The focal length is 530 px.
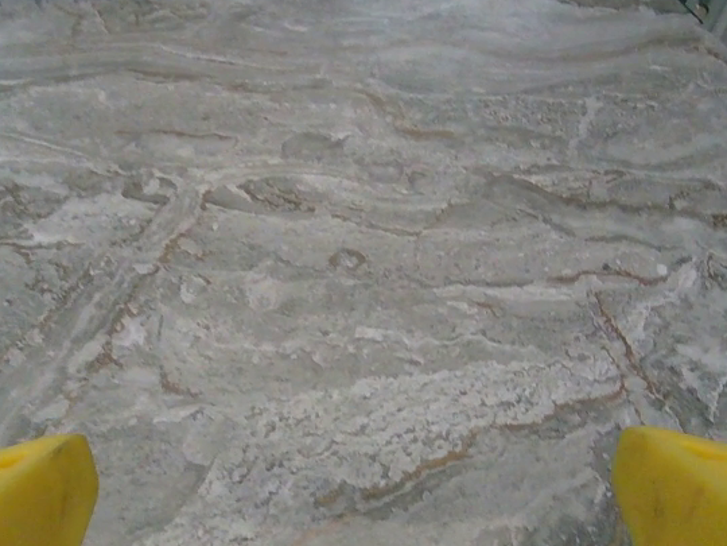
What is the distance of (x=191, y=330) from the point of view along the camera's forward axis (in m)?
0.19

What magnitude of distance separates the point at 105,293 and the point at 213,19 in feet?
0.75

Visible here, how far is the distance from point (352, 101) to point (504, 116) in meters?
0.08

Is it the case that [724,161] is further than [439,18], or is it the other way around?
[439,18]

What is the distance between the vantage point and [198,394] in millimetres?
177

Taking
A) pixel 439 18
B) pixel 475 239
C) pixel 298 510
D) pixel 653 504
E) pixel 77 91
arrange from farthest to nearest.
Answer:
pixel 439 18 → pixel 77 91 → pixel 475 239 → pixel 298 510 → pixel 653 504

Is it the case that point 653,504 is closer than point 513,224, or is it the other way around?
point 653,504

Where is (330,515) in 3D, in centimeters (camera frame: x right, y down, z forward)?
(-1.0, 7.0, 15.2)

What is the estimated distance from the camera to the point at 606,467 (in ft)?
0.52

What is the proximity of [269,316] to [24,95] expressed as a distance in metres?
0.23

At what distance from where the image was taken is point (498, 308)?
197 millimetres

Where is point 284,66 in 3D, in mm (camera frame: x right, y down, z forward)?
(-47, -122, 307)

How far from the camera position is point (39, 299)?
203 millimetres

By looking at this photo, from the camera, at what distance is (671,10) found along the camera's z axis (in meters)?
0.34

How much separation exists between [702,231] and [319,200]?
0.528 ft

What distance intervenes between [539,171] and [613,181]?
0.03m

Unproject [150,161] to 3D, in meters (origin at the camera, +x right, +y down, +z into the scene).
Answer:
(-0.106, -0.055, 0.256)

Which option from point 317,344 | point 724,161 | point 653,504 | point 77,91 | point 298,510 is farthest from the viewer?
point 77,91

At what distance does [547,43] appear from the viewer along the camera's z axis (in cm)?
31.5

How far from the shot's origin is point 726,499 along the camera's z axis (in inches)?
2.76

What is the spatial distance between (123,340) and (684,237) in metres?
0.22

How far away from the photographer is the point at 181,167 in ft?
0.82

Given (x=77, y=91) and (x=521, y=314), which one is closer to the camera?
(x=521, y=314)
